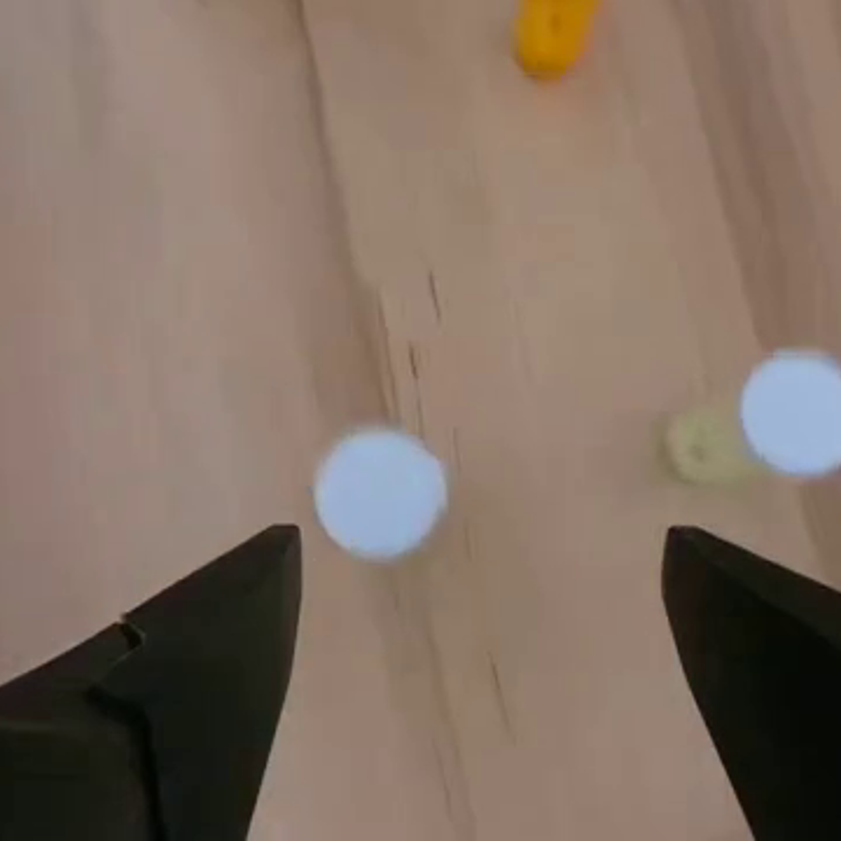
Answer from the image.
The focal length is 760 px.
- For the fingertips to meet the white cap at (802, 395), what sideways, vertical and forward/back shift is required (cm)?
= 6.7 to the right / 0.6 up / 5.3 forward
